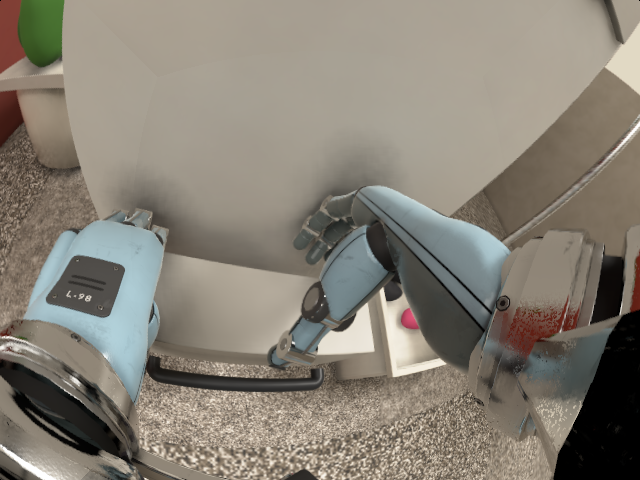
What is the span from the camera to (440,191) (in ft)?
0.720

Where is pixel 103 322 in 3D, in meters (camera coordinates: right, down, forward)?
(-0.085, 0.033, 0.064)

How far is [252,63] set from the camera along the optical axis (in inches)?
4.43

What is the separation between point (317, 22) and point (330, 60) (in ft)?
0.085

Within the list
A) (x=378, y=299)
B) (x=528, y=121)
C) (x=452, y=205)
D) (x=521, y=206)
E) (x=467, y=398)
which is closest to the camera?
(x=528, y=121)

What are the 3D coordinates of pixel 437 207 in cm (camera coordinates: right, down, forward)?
(12.9, -3.6, 24.1)

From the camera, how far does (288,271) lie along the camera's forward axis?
34.3 centimetres

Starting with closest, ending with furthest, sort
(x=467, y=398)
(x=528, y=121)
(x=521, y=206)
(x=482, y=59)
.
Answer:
(x=482, y=59)
(x=528, y=121)
(x=467, y=398)
(x=521, y=206)

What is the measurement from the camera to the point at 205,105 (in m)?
0.131

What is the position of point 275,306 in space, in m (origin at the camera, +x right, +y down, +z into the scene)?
(-0.040, 0.060, 0.210)

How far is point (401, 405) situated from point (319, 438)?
28.3cm

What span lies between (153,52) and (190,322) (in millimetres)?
197

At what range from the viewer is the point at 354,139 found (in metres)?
0.167

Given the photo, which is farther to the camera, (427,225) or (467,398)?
(467,398)

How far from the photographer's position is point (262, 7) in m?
0.083

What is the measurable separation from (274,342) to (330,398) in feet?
1.507

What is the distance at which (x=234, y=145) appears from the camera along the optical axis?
16.3 cm

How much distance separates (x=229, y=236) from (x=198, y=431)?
1.464 feet

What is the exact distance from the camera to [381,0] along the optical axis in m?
0.082

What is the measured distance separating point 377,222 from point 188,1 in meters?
0.164

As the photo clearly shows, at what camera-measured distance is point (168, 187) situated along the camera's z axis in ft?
0.614

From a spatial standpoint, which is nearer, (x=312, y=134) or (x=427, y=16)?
(x=427, y=16)

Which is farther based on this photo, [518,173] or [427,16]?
[518,173]
